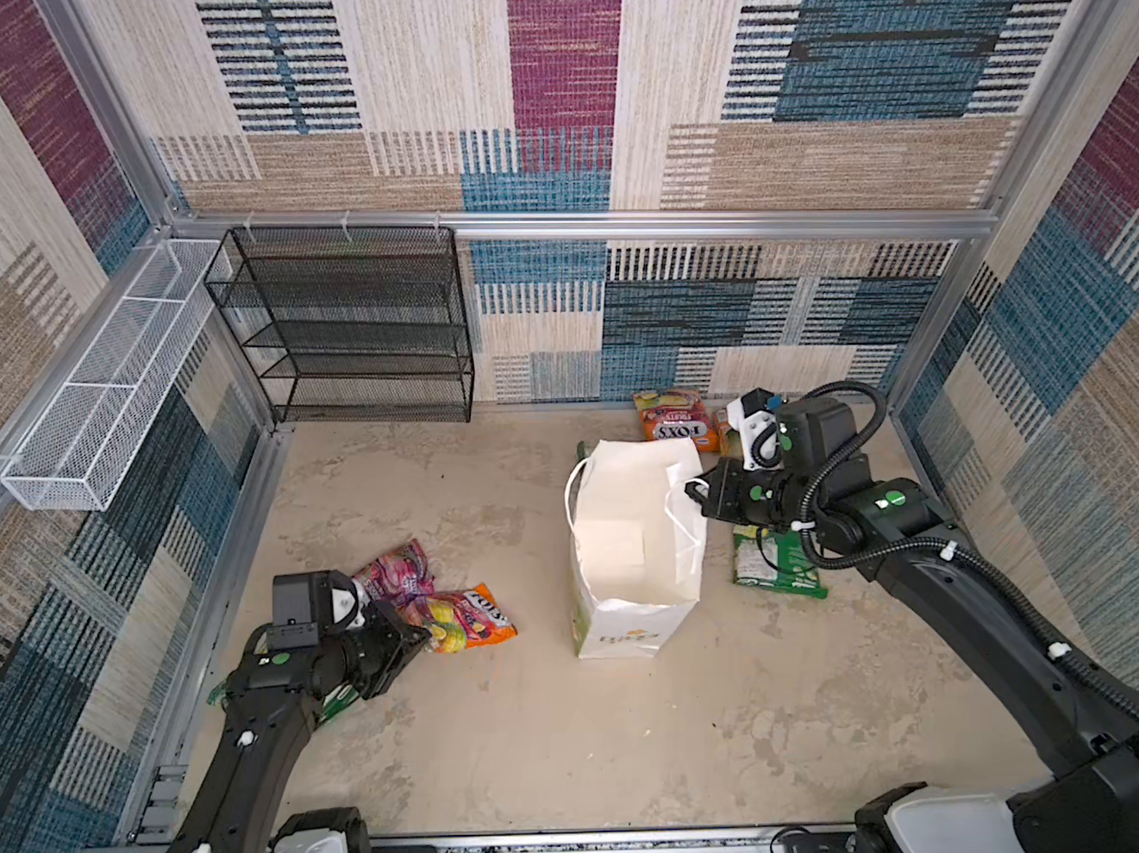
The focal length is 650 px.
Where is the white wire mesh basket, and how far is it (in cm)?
(59, 463), 70.2 cm
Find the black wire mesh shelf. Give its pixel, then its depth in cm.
(341, 326), 113.5 cm
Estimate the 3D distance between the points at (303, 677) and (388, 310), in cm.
71.1
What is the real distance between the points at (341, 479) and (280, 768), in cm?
67.6
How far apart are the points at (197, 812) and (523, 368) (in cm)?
89.5
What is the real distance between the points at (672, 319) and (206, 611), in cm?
90.0
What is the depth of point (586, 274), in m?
1.076
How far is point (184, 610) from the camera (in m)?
0.990
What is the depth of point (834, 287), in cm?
110.6
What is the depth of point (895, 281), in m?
1.098
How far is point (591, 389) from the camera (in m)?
1.261
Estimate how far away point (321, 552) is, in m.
1.041
